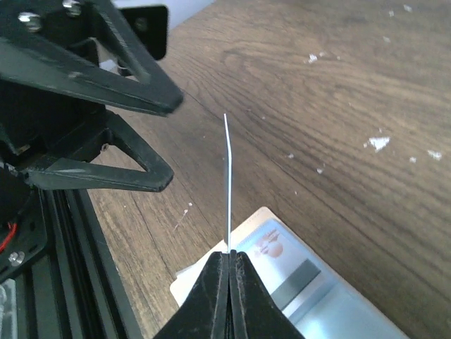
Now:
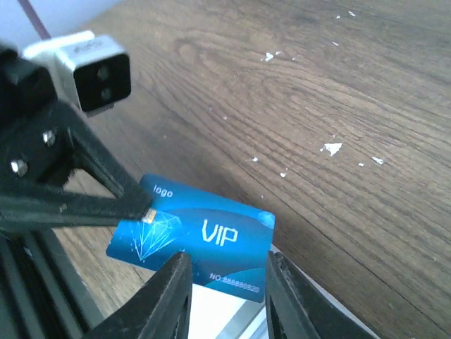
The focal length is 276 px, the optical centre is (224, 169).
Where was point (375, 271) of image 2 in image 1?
[428, 279]
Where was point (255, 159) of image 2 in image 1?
[291, 155]
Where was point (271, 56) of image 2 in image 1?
[315, 57]
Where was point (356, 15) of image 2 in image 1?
[412, 9]
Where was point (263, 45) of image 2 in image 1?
[307, 48]
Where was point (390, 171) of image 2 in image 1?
[449, 166]
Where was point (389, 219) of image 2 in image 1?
[448, 220]
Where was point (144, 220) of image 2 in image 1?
moved
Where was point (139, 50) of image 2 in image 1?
[188, 63]
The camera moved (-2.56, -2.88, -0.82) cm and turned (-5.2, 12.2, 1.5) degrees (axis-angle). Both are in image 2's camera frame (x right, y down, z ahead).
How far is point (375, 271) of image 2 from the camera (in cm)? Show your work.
Same point in image 1: (428, 279)
Lens distortion: small
Without the rotation = (428, 279) rotated by (5.2, -12.2, -1.5) degrees = (346, 236)
Parallax in y = 236 - 271 = -35 px
Pixels from centre = 236 - 169 = 67 px
Depth = (focal length * move down - pixels from centre * move ahead) / parallax = (276 * (-2.88) - 67 * (-0.82)) / (-35) = (-794.88 - (-54.94)) / (-35) = -739.94 / (-35) = 21.1 cm
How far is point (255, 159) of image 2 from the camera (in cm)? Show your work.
Same point in image 1: (291, 155)
Lens distortion: small
Without the rotation = (291, 155) rotated by (5.2, -12.2, -1.5) degrees = (231, 129)
Parallax in y = 129 - 159 = -30 px
Pixels from centre = 129 - 169 = -40 px
Depth = (focal length * move down - pixels from centre * move ahead) / parallax = (276 * (-2.88) - (-40) * (-0.82)) / (-30) = (-794.88 - 32.8) / (-30) = -827.68 / (-30) = 27.6 cm
